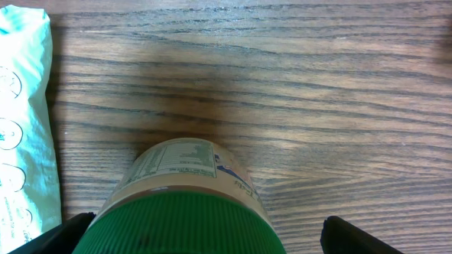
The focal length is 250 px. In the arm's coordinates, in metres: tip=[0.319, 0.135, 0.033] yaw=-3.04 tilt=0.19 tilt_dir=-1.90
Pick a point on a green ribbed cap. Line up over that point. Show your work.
Green ribbed cap: at (177, 232)
Going straight down, the gripper lands at: (205, 182)
Offset right in the image ~ -0.011 m
Offset up in the image ~ 0.023 m (measured in the arm's xy plane; from this camera angle, the point appears below the landing spot)
Image right, in the arm's axes = (cos(yaw), sin(yaw)) = (cos(-3.04), sin(-3.04)) = (-0.995, -0.101)
Image up, in the arm's axes = (-sin(yaw), cos(yaw)) = (0.101, -0.995)
Move = offset right * image right + offset up * image up = -0.011 * (-0.995, -0.101) + 0.023 * (0.101, -0.995) = (0.013, -0.022) m
Goal = tip + move = (0.319, 0.135) + (0.013, -0.022) = (0.332, 0.113) m
Distance to move = sqrt(0.013**2 + (-0.022)**2) = 0.026 m
Already lined up (within 0.02 m)? 0.026 >= 0.02, so no
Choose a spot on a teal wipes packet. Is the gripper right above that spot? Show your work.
Teal wipes packet: at (13, 179)
Going straight down, the gripper lands at: (205, 182)
Offset right in the image ~ -0.081 m
Offset up in the image ~ 0.014 m
Image right, in the arm's axes = (cos(yaw), sin(yaw)) = (cos(-3.04), sin(-3.04)) = (-0.995, -0.101)
Image up, in the arm's axes = (-sin(yaw), cos(yaw)) = (0.101, -0.995)
Move = offset right * image right + offset up * image up = -0.081 * (-0.995, -0.101) + 0.014 * (0.101, -0.995) = (0.082, -0.006) m
Goal = tip + move = (0.319, 0.135) + (0.082, -0.006) = (0.401, 0.129) m
Distance to move = sqrt(0.082**2 + (-0.006)**2) = 0.082 m
Lined up (within 0.02 m)? 0.082 >= 0.02, so no
